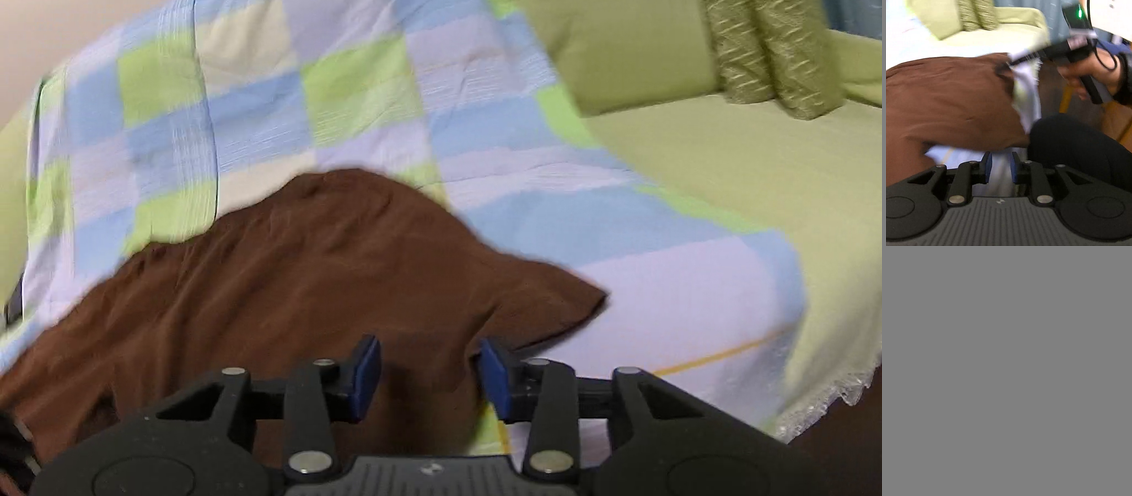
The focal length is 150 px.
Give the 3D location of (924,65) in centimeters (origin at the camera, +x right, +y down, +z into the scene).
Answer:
(-21.4, -14.8, 31.7)

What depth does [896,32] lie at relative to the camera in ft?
1.336

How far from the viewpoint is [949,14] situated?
27.75 inches

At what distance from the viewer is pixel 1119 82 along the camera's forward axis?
0.657 feet

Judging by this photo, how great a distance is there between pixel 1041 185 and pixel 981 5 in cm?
109.4

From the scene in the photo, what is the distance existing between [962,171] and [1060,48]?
19.9 centimetres

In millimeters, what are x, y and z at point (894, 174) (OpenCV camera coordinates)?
(-141, 65, 136)

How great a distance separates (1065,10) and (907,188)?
0.984 feet

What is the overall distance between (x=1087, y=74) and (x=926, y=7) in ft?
2.757

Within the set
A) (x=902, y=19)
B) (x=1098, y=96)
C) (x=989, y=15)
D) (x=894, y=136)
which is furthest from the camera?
(x=989, y=15)

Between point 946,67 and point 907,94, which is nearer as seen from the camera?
point 907,94

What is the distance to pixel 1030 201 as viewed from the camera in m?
0.061

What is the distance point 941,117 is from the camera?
20.8 centimetres

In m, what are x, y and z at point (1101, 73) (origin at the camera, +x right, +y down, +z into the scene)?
(0.152, -0.079, 0.199)

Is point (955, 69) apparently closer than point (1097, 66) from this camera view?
No

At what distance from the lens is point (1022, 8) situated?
105.7 centimetres

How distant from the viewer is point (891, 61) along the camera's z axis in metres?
0.407

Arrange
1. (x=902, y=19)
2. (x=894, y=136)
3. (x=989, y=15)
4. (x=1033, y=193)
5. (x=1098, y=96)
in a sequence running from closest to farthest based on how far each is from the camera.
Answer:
(x=1033, y=193) → (x=894, y=136) → (x=1098, y=96) → (x=902, y=19) → (x=989, y=15)

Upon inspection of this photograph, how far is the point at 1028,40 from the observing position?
76.8cm

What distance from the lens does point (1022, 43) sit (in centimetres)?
70.9

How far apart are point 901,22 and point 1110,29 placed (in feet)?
3.348

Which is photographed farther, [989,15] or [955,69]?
[989,15]

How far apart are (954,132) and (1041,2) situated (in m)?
1.485
